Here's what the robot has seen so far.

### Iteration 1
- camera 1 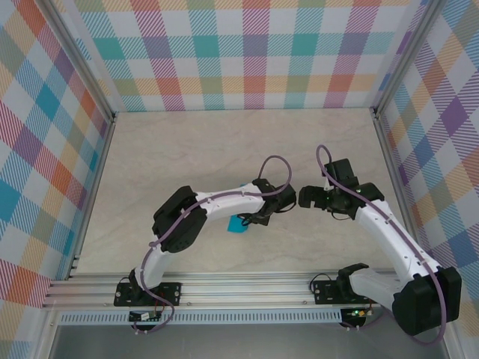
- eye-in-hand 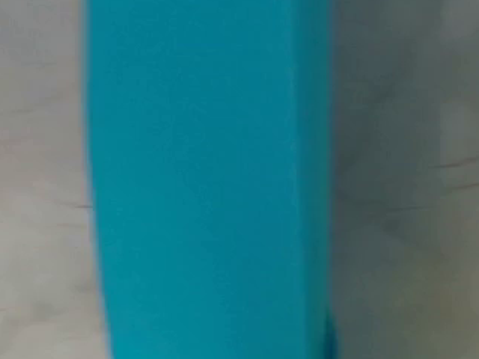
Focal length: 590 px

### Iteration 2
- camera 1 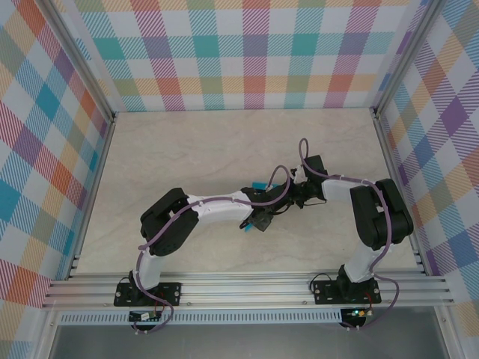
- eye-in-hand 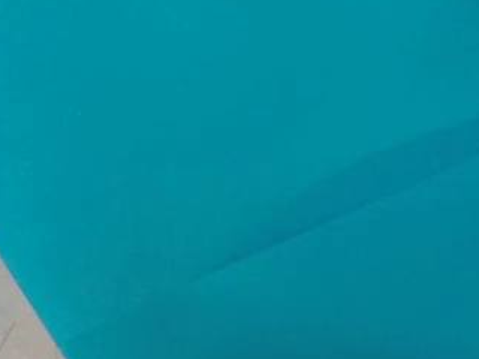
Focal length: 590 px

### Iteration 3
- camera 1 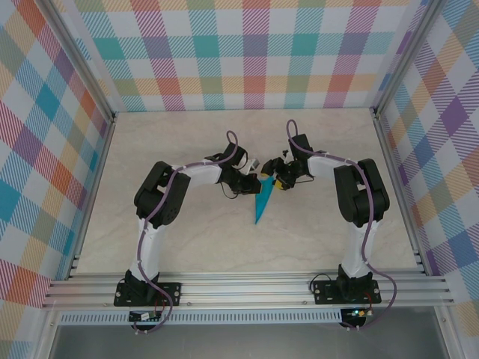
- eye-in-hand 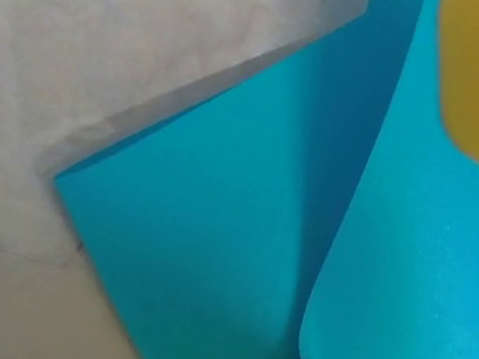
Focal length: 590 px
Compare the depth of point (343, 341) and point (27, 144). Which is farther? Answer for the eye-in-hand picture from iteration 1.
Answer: point (27, 144)
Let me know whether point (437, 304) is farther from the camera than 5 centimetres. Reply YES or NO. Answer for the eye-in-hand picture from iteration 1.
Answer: YES
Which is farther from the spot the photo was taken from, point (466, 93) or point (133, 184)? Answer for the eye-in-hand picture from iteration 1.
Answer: point (133, 184)
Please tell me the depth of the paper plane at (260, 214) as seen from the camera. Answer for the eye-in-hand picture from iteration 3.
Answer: 8.2 centimetres
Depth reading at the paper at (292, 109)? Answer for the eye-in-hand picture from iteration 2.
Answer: 8.3 centimetres
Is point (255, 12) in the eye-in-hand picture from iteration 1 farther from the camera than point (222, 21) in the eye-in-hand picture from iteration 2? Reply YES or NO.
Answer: YES
